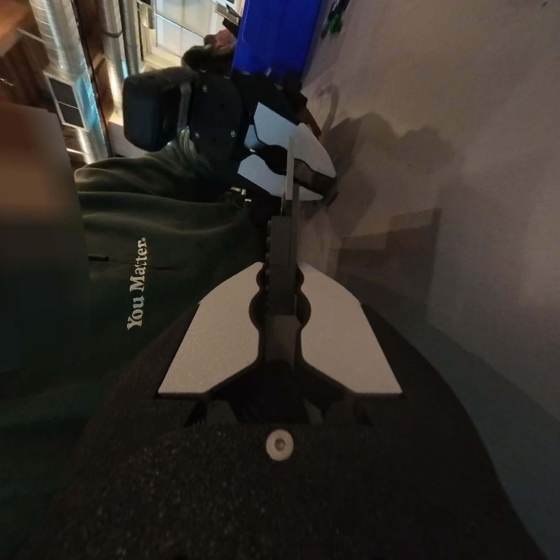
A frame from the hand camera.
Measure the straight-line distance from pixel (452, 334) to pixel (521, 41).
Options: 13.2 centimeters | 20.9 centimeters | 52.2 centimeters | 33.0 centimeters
13.2 centimeters
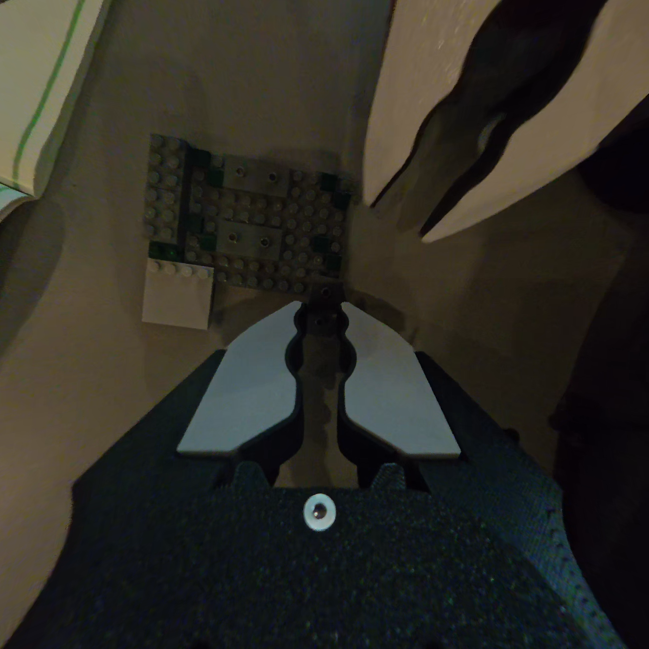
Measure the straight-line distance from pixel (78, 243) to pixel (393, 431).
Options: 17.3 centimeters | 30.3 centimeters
17.3 centimeters
